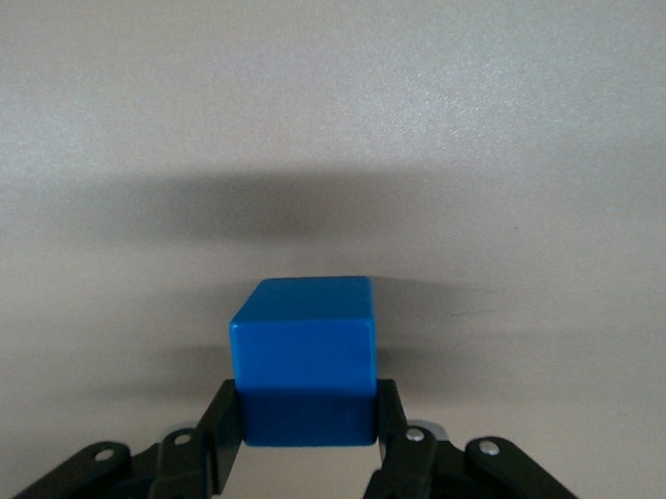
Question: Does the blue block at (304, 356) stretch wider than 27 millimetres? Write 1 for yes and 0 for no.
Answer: 1

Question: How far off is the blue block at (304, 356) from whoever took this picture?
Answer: approximately 14.1 centimetres

